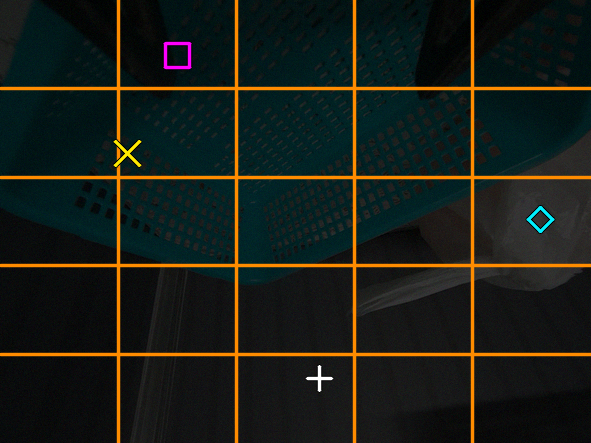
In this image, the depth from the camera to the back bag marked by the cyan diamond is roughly 21.3 cm.
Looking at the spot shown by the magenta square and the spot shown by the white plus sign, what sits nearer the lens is the spot shown by the magenta square.
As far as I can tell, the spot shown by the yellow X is 23.2 cm from the camera.
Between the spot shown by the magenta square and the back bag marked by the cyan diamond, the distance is 32.4 cm.
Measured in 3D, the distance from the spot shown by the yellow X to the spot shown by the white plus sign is 38.6 cm.
